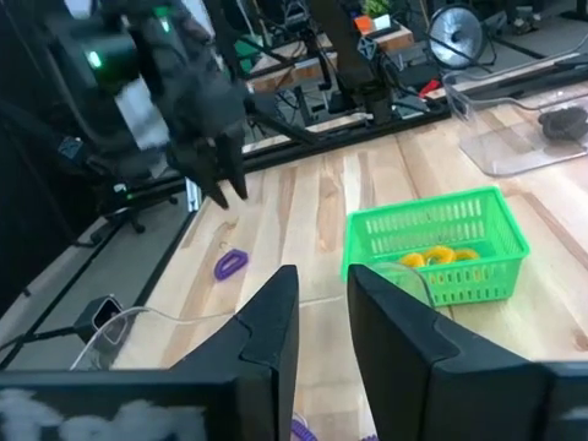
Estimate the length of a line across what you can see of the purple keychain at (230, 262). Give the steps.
Physical size ≈ 5.1 cm
Opposite edges: (214, 274), (245, 252)
Size in the image = √((245 - 214)² + (274 - 252)²) = 38 px
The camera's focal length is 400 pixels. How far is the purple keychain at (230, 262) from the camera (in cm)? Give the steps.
Distance = focal length · physical size / size in the image = 400 · 5.1 / 38 = 53.7 cm
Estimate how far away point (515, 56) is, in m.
3.49
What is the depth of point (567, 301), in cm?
32.3
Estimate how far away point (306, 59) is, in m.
1.75
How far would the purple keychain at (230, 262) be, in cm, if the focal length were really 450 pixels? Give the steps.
Distance = focal length · physical size / size in the image = 450 · 5.1 / 38 = 60.4 cm
